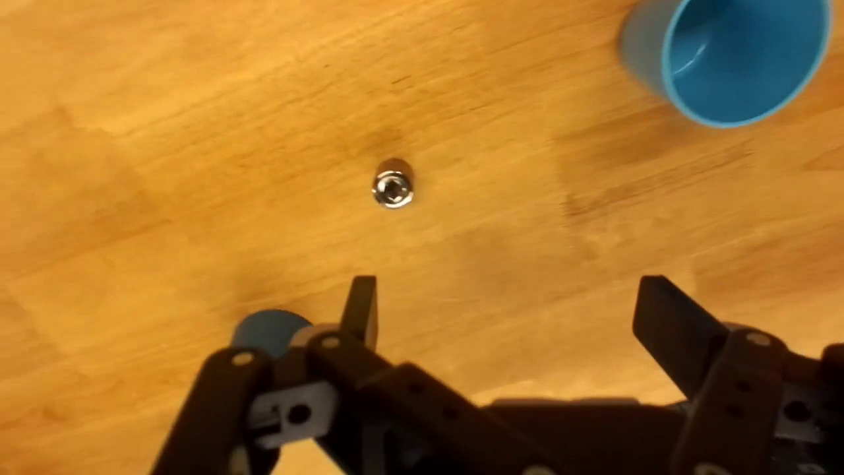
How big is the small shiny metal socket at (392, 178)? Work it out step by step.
True size ≈ 3.5 cm
Endpoints: (392, 158), (392, 208)
Size in the image = 208 − 158 = 50 px
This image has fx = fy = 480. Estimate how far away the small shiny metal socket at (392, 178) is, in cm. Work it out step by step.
Distance = focal length × true size / size in the image = 480 × 3.5 / 50 = 33.6 cm
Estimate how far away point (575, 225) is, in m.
0.357
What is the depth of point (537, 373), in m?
0.415
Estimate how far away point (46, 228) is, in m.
0.354
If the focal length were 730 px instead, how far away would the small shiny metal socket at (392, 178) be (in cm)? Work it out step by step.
Distance = focal length × true size / size in the image = 730 × 3.5 / 50 = 51.1 cm
